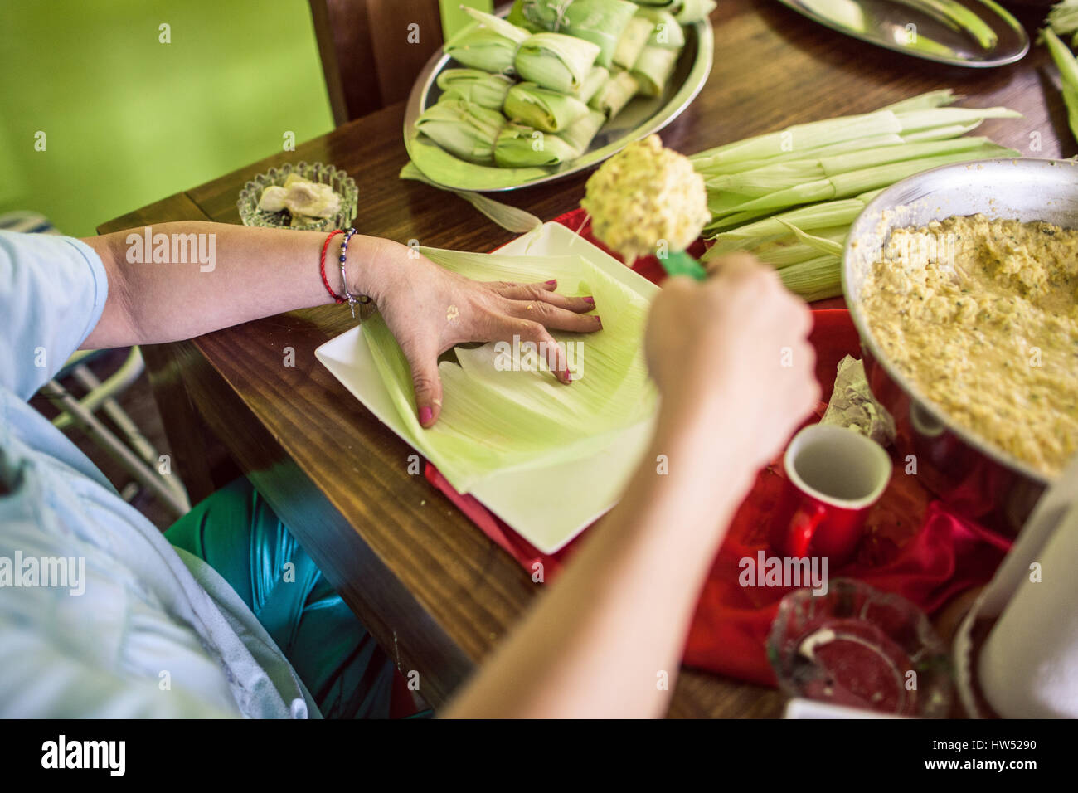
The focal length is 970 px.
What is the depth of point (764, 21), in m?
1.28
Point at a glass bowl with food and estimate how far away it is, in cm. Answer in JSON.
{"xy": [298, 197], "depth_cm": 97.9}
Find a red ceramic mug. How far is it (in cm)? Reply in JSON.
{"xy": [828, 492], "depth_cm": 68.1}
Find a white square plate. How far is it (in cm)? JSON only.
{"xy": [535, 488], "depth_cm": 72.7}
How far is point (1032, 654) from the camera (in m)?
0.56
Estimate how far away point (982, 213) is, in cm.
80.1
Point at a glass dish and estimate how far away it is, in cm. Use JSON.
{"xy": [861, 652], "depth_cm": 60.8}
